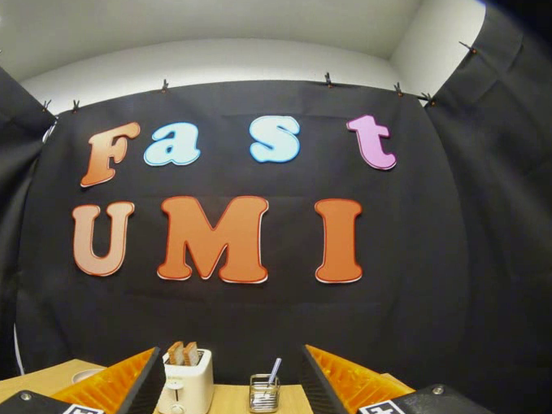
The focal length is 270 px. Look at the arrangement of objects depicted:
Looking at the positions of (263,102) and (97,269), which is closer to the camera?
(97,269)

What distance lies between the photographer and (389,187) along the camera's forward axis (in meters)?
0.90

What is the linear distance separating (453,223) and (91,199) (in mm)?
1377

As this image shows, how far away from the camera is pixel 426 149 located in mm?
993

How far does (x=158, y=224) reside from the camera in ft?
2.62

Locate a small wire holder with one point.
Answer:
(262, 394)

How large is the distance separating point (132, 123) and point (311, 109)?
774 mm

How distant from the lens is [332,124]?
1014 mm

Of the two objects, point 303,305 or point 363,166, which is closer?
point 303,305

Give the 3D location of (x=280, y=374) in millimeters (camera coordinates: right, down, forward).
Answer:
(35, 564, 647)

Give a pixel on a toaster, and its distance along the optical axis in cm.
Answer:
(185, 384), 39.2 cm

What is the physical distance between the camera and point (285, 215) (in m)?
0.83

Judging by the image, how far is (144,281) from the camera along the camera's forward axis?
73.1 centimetres

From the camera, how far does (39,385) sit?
32.7 centimetres

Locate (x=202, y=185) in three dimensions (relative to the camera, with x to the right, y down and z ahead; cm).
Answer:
(-23.9, -8.7, 86.1)

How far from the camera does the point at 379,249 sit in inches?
31.81

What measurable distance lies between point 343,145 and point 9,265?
57.86 inches

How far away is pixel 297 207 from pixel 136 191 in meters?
0.56
